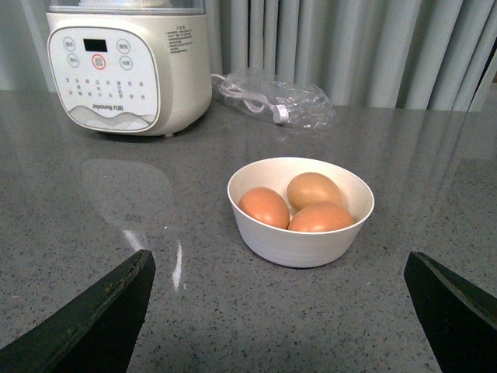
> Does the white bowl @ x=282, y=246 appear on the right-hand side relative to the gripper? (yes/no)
yes
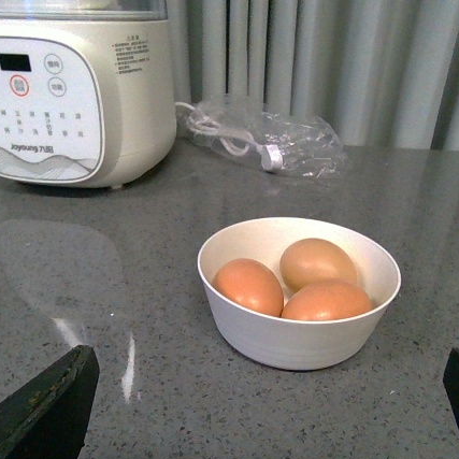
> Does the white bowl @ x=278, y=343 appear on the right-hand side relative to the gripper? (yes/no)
yes
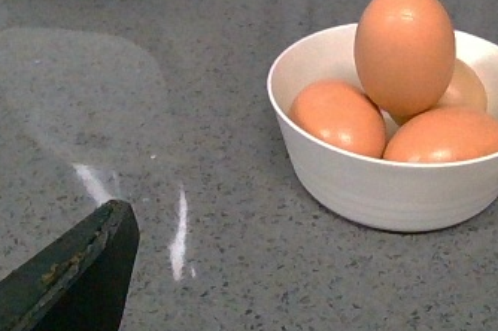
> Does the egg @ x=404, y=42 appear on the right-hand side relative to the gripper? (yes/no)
yes
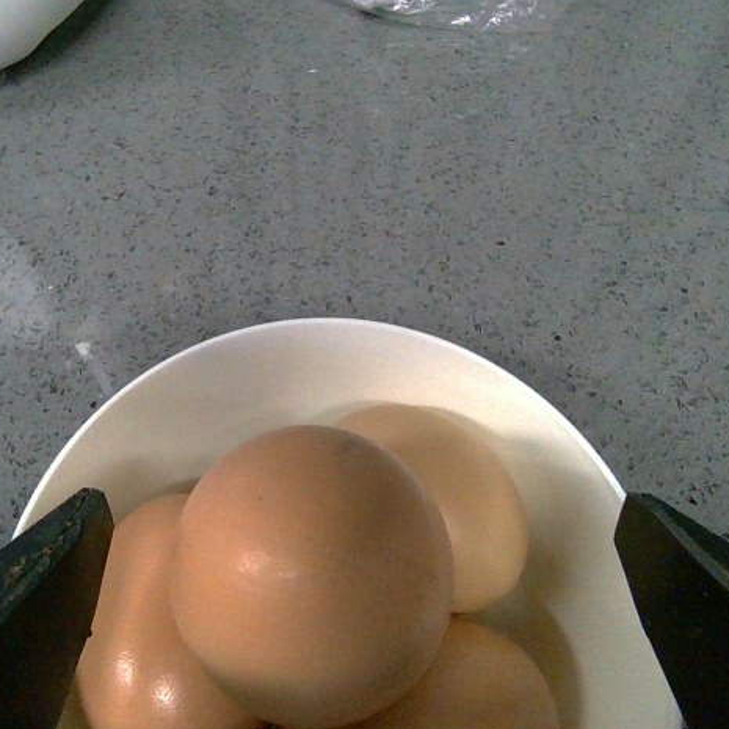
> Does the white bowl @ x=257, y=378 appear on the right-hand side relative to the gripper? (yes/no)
no
